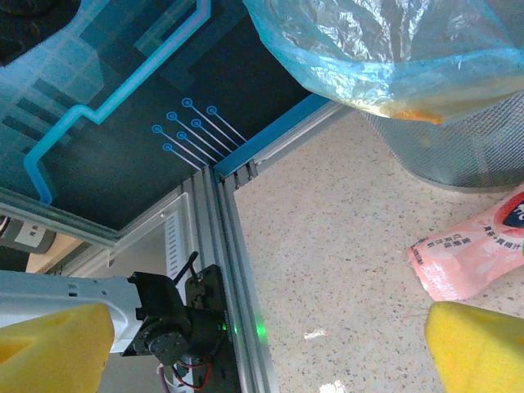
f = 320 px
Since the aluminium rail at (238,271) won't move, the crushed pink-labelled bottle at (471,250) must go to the left in the image to meet it.
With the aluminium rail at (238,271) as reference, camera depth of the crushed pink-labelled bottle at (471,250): closer.
